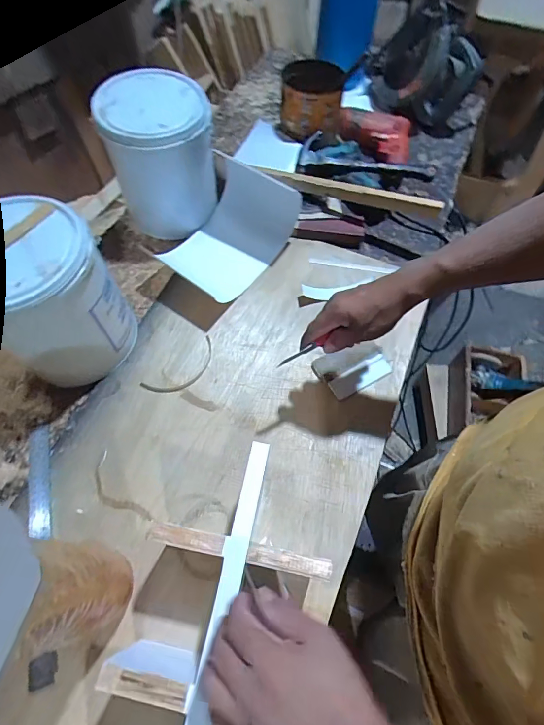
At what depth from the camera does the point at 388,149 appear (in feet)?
2.709

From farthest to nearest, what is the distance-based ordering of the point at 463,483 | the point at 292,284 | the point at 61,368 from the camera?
the point at 292,284 > the point at 61,368 > the point at 463,483

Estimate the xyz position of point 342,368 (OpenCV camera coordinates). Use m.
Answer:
(0.110, 0.009, 0.596)

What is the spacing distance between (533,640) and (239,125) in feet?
3.660

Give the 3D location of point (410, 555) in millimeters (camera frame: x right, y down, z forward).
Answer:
(145, 203, 404)

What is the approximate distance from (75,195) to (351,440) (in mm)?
1139

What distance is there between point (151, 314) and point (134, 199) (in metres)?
0.253

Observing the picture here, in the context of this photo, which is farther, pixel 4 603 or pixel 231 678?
pixel 231 678

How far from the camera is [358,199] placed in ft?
2.358

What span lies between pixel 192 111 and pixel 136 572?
695 millimetres

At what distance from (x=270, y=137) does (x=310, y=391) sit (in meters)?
0.571

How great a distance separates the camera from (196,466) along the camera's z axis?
533mm

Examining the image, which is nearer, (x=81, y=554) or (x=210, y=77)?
(x=81, y=554)

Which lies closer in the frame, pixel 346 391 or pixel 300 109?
pixel 346 391

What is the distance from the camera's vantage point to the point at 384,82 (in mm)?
925

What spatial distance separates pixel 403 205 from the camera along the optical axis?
0.663 metres

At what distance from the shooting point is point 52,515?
0.487 meters

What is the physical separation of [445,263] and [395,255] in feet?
1.157

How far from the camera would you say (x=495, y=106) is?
3.421 ft

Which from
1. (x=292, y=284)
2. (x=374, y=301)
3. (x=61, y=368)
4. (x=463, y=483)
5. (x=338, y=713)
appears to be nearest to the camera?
(x=338, y=713)

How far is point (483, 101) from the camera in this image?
96.3cm

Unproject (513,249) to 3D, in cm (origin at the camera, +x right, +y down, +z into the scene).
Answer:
(22.8, -10.6, 36.3)

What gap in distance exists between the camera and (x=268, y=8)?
5.671ft
